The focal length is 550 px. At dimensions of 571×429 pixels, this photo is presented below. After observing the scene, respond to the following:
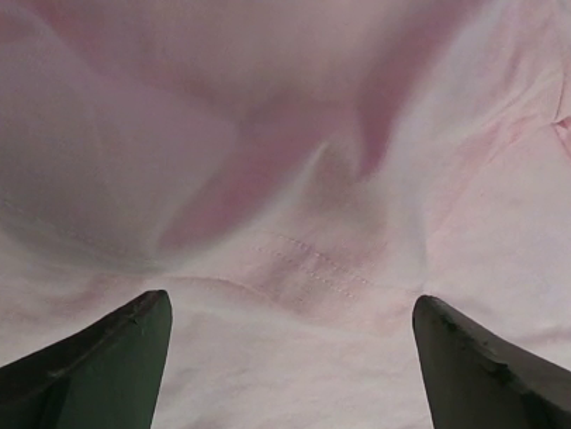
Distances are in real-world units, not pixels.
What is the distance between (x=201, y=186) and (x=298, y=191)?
0.032 m

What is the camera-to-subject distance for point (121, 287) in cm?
16.7

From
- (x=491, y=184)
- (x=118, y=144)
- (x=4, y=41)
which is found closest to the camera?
(x=4, y=41)

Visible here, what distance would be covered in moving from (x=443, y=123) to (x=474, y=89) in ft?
0.049

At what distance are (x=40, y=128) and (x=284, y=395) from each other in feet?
0.470

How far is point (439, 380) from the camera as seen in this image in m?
0.122

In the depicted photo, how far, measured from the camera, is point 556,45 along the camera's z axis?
0.189m

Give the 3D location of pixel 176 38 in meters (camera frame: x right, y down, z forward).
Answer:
(-0.027, -0.043, 0.138)

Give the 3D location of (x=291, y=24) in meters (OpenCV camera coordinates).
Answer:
(0.002, -0.051, 0.148)

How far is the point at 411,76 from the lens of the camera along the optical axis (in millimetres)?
171

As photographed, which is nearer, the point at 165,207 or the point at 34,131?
the point at 34,131

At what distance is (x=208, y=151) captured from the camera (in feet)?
0.512

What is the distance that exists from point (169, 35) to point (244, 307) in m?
0.095

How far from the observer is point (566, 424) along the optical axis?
0.064 meters

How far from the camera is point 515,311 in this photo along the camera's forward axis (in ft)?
0.867

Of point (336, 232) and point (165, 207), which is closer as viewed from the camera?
point (165, 207)

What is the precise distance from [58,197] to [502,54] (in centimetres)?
14.5

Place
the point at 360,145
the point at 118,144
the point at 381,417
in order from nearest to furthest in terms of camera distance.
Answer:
the point at 118,144 → the point at 360,145 → the point at 381,417

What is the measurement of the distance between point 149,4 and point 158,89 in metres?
0.020

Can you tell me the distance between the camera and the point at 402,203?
19.6cm

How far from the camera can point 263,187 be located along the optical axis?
170 millimetres

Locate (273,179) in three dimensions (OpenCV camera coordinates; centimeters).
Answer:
(-0.4, -1.1, 16.9)

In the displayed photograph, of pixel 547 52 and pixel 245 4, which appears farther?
pixel 547 52
